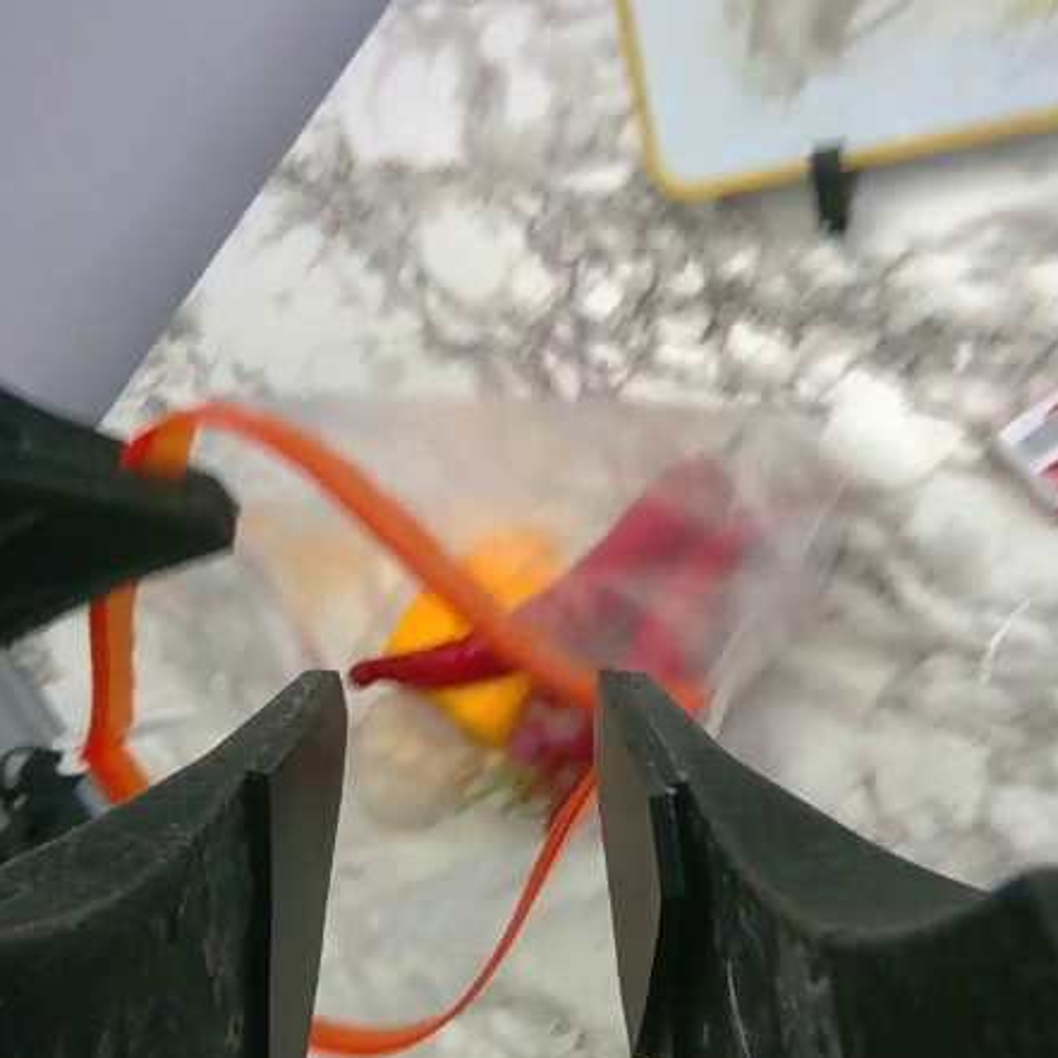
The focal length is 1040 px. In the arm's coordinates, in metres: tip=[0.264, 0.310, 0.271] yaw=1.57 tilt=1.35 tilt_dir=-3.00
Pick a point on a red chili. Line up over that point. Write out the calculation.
Red chili: at (678, 508)
Going straight down, the gripper lands at: (880, 885)
Gap right in the image ≈ -0.044 m
Gap up in the image ≈ 0.136 m
Image right, in the arm's axes = (cos(yaw), sin(yaw)) = (cos(1.57), sin(1.57)) = (0.001, 1.000)
Image up, in the arm's axes = (-sin(yaw), cos(yaw)) = (-1.000, 0.001)
Move = gap right × image right + gap up × image up = -0.044 × (0.001, 1.000) + 0.136 × (-1.000, 0.001) = (-0.136, -0.044) m
Target = tip + move = (0.264, 0.310) + (-0.136, -0.044) = (0.128, 0.266) m
Distance to move = √((-0.136)² + (-0.044)²) = 0.143 m
Already lined up (within 0.02 m)? 0.143 ≥ 0.02, so no
